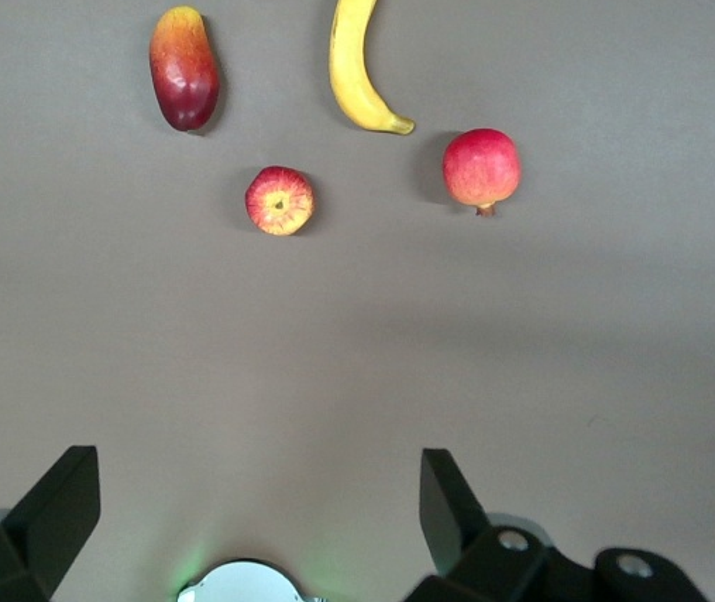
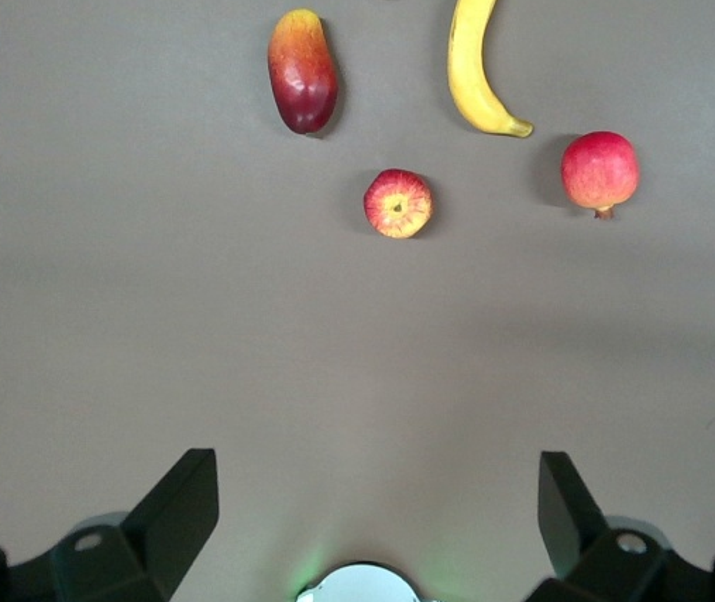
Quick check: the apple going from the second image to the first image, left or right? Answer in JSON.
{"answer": "left"}
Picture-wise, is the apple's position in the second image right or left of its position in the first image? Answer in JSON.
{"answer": "right"}
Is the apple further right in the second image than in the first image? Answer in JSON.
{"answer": "yes"}
